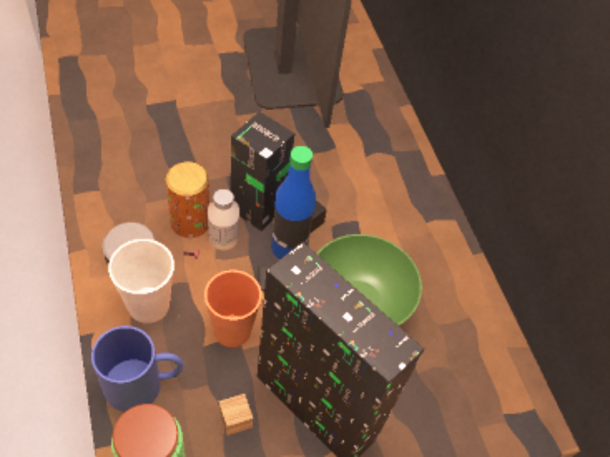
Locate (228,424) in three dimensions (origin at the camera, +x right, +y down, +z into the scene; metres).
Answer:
(-0.104, 0.268, 0.970)

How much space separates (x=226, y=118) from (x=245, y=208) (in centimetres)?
23.6

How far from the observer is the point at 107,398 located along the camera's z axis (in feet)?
3.246

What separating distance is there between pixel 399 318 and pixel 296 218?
0.218m

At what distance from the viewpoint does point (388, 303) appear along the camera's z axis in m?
1.141

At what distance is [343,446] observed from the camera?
3.124ft

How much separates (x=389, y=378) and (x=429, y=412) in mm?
334

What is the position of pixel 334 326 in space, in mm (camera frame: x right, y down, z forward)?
(32, 106, 777)

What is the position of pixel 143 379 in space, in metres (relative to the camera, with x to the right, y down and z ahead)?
(-0.213, 0.200, 0.939)

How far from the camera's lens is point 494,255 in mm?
1319

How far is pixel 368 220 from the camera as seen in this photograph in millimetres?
1239

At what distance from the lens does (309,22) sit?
47.83 inches

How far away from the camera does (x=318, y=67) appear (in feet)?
3.888

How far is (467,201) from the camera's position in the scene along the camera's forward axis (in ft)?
4.546

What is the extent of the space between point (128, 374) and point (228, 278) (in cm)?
20.3

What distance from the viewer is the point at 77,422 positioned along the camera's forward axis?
1601 mm
